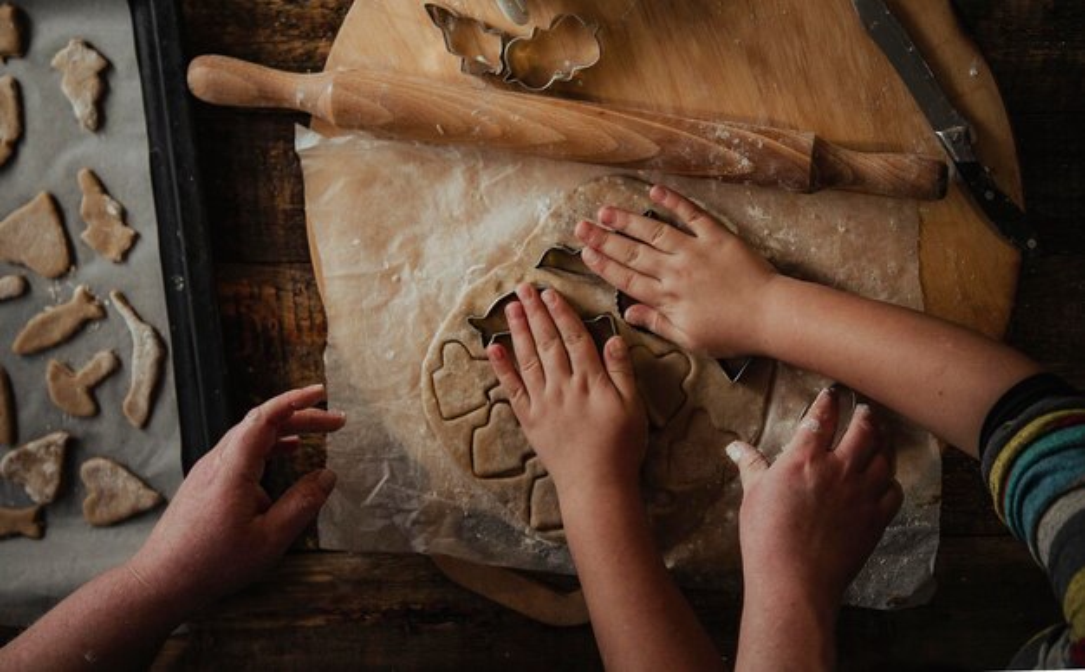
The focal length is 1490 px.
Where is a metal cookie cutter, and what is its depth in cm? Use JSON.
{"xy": [553, 52], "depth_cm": 86.3}
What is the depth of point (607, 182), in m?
0.873
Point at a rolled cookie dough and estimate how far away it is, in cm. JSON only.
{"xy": [657, 368], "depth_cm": 88.3}
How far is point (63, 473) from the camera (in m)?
0.904
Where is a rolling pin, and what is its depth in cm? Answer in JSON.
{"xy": [569, 129], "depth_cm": 84.3}
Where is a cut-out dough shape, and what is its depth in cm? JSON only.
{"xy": [141, 362], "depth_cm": 89.4}
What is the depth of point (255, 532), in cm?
86.4
